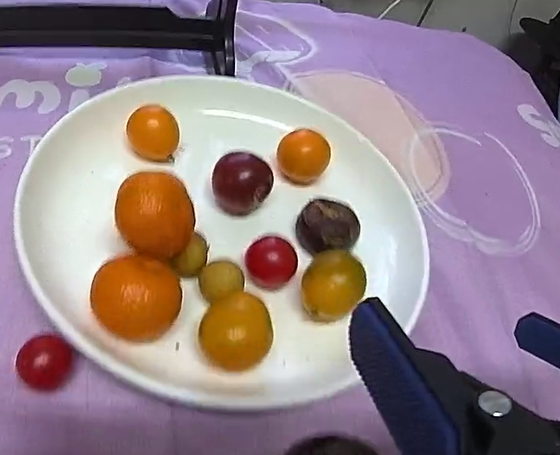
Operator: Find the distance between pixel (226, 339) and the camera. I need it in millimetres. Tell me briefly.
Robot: In this image, the depth of pixel (226, 339) is roughly 223 millimetres.
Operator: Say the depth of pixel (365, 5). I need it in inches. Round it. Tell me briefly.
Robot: In camera coordinates, pixel (365, 5) has a depth of 43 inches.
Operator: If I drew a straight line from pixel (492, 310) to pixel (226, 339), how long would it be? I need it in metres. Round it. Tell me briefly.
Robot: The distance of pixel (492, 310) from pixel (226, 339) is about 0.21 metres.
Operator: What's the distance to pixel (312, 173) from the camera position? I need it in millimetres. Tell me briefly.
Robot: The camera is separated from pixel (312, 173) by 330 millimetres.
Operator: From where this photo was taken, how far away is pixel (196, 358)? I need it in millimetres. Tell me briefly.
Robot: Measured from the camera, pixel (196, 358) is 240 millimetres away.
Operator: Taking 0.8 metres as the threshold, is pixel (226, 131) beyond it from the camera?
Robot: No
